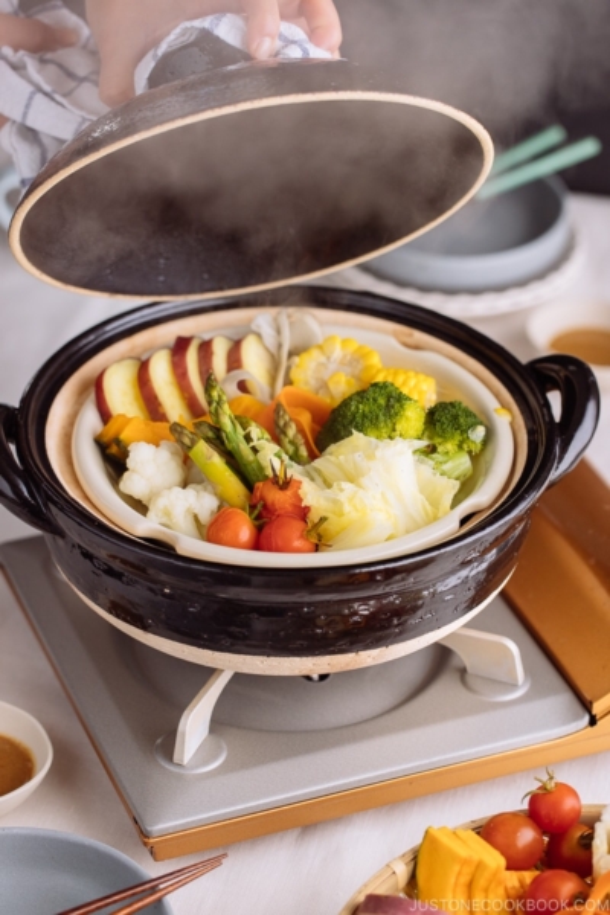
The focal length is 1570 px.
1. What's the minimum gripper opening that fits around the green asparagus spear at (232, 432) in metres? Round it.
0.01 m.
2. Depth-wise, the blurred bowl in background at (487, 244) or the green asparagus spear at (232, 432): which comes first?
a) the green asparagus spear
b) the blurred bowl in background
a
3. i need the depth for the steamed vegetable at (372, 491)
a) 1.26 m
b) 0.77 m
b
